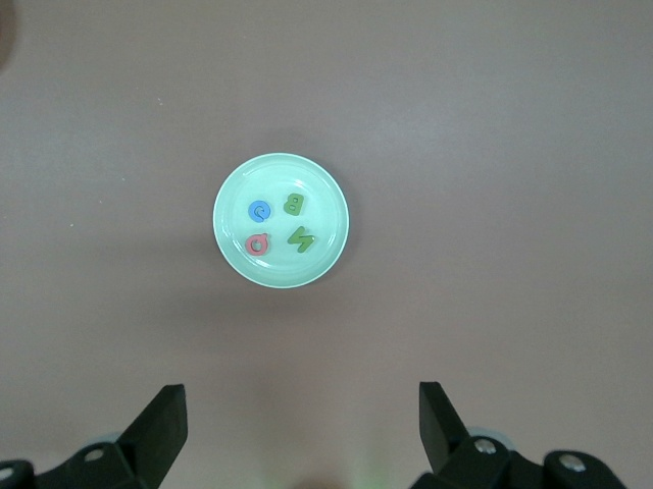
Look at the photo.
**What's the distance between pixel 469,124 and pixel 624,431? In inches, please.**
Around 22.0 inches.

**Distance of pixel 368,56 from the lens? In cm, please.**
About 55.5 centimetres.

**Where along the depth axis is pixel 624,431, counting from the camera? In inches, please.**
Around 25.2 inches.

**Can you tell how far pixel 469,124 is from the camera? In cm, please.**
It's roughly 56.6 centimetres from the lens.

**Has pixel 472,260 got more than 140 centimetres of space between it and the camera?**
No.

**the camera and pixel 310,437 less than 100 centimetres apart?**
Yes.

